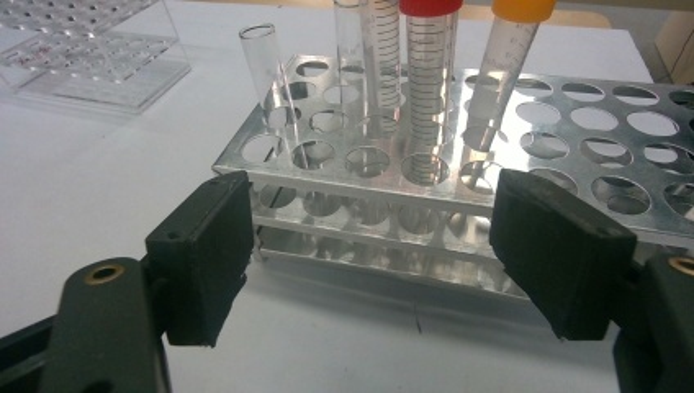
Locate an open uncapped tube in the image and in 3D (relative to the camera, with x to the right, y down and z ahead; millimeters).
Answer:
(270,81), at (-34, -51, 159)

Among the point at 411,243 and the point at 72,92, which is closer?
the point at 411,243

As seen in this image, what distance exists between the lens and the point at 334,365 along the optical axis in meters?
0.163

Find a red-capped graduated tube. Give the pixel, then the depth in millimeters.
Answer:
[426,90], 138 millimeters

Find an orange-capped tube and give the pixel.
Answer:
[503,77]

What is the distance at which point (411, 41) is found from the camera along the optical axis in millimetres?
127

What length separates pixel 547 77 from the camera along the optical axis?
18.3 centimetres

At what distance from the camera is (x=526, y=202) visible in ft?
0.285

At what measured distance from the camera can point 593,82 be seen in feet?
0.586

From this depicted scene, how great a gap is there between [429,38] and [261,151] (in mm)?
82

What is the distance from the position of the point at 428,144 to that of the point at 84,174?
25.4 cm

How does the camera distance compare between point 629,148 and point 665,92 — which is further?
point 665,92

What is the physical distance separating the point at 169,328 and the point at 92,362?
0.085ft

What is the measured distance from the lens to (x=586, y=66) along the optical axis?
1.069 feet

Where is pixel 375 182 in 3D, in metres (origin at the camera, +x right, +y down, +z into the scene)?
(0.011, -0.005, 0.139)

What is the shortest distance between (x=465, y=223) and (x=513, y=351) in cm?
6.5

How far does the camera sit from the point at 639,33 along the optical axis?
181.8cm

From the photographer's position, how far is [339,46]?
17.9 centimetres

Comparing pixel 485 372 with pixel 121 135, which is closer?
pixel 485 372

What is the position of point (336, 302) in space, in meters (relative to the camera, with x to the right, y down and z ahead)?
(-0.005, 0.055, 0.185)
